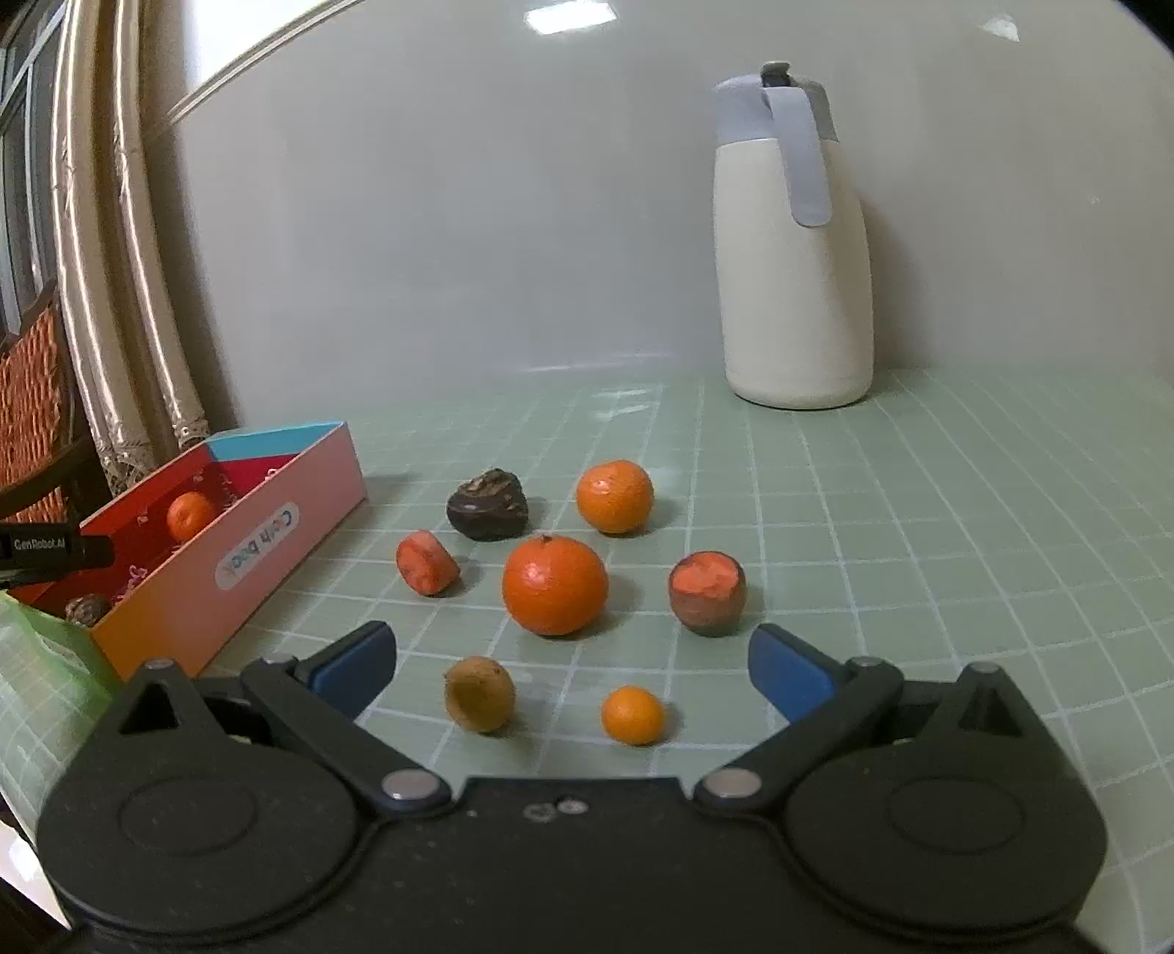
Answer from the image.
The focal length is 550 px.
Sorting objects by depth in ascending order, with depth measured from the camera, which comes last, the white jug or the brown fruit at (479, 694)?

The white jug

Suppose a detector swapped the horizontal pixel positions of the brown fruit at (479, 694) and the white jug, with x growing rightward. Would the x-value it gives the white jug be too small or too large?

Too small

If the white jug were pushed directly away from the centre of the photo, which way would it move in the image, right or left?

Right

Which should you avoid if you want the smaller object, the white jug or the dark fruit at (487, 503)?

The white jug

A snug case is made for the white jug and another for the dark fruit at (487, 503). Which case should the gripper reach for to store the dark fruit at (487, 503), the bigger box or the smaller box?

The smaller box

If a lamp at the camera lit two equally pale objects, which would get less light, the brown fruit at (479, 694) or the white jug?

The white jug

